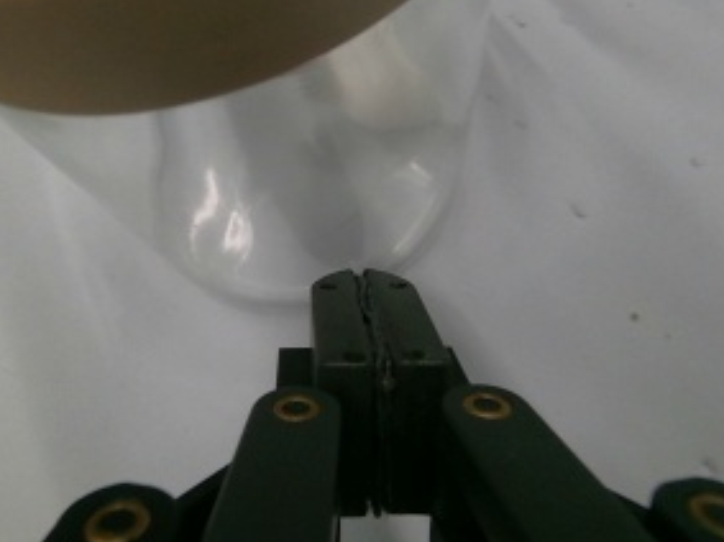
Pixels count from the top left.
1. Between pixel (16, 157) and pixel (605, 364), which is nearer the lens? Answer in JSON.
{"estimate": "pixel (605, 364)"}
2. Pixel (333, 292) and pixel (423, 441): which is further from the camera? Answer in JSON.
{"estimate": "pixel (333, 292)"}
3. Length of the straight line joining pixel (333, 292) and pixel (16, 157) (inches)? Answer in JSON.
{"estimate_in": 4.4}
